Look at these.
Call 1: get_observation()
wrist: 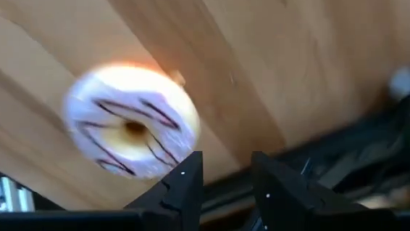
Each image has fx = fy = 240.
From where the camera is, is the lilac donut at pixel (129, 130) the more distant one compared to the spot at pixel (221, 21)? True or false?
True

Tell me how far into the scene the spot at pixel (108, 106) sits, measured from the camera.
About 5.4 inches

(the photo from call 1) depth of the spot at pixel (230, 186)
About 7.9 inches

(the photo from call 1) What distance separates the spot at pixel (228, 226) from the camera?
About 8.4 inches

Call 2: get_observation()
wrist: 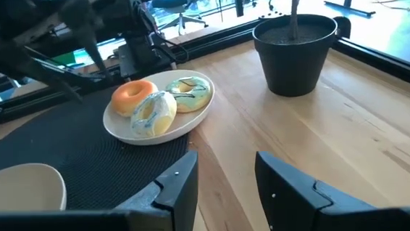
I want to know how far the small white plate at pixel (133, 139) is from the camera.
About 13.3 inches

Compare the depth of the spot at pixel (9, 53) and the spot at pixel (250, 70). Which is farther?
The spot at pixel (250, 70)

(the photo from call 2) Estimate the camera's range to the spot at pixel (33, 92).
About 21.2 inches

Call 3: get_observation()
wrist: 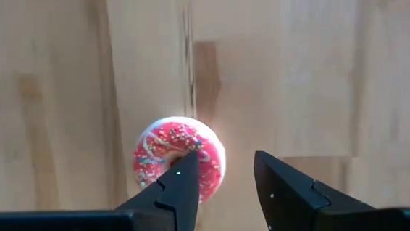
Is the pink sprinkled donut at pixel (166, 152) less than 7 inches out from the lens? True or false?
True

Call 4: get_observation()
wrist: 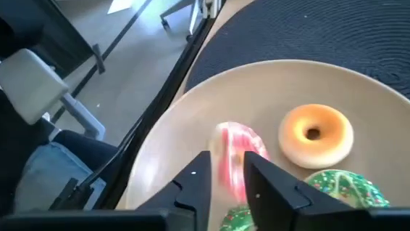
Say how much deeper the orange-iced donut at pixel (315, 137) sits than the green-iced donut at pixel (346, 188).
About 1.1 inches

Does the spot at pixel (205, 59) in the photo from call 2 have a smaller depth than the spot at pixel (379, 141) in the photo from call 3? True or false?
False

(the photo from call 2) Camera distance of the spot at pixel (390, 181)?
About 9.6 inches

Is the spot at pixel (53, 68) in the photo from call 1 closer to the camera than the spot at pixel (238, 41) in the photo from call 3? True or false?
False

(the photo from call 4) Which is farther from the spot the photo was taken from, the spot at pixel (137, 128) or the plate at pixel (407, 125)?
The spot at pixel (137, 128)

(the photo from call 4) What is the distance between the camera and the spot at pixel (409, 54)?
About 7.5 inches

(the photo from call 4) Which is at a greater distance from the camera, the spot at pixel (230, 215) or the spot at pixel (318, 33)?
The spot at pixel (318, 33)

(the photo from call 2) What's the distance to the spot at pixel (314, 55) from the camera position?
About 12.9 inches

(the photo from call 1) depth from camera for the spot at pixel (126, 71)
About 5.5 inches

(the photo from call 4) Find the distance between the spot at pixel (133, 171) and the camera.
About 6.5 inches

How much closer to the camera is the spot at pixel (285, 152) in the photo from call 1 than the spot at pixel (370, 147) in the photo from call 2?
3.7 inches

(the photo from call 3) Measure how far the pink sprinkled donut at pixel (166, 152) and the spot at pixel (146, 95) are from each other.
About 1.4 inches

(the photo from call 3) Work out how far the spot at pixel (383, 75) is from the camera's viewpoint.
About 4.5 inches

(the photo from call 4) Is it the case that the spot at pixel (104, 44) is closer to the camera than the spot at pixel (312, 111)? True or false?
False

